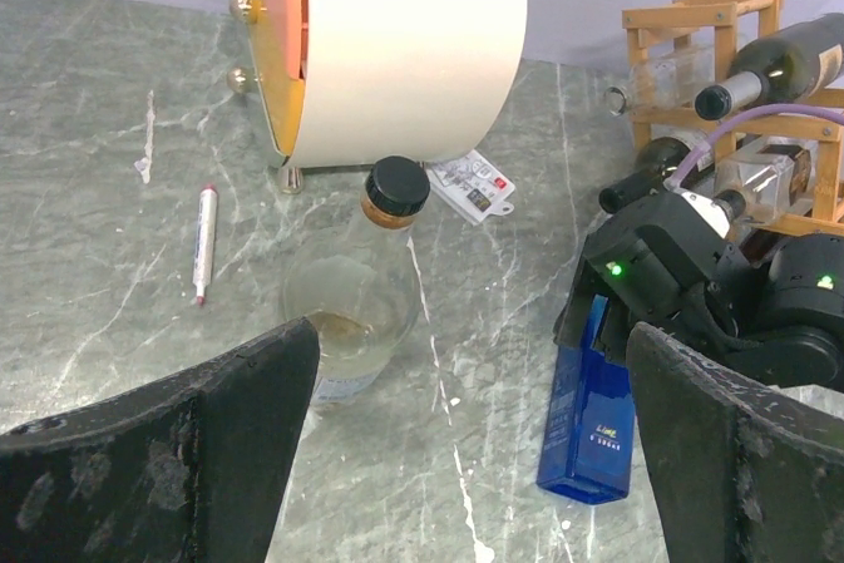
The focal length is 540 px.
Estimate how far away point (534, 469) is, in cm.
47.6
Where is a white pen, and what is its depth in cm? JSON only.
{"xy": [207, 198], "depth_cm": 46.3}
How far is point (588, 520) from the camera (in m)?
0.473
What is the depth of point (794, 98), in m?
0.511
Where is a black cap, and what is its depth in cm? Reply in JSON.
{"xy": [395, 183], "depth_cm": 24.3}
